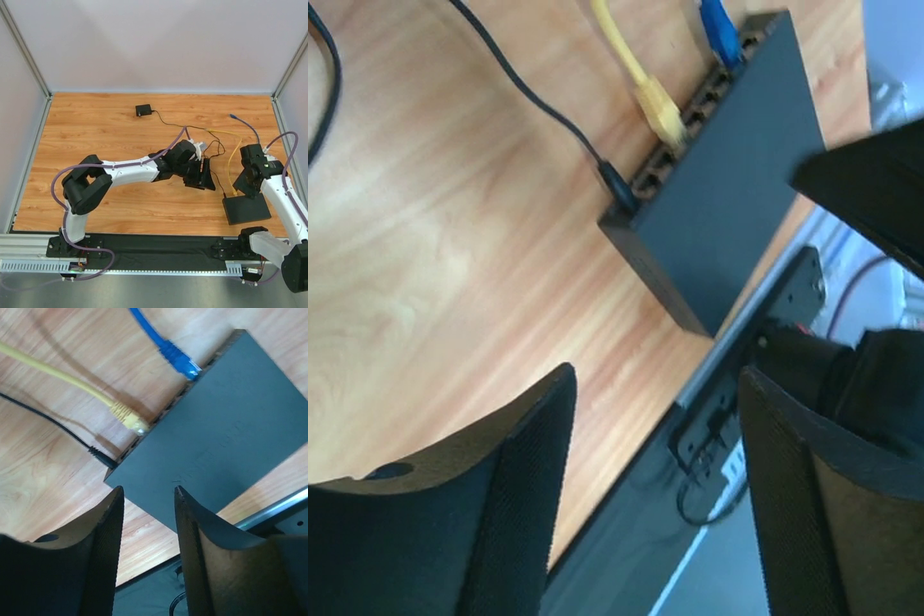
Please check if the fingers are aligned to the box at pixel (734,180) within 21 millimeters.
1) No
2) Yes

1) No

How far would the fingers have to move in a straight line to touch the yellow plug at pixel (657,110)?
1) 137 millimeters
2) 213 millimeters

1) 137 millimeters

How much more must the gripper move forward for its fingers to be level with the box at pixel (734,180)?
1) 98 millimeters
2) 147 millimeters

2) 147 millimeters

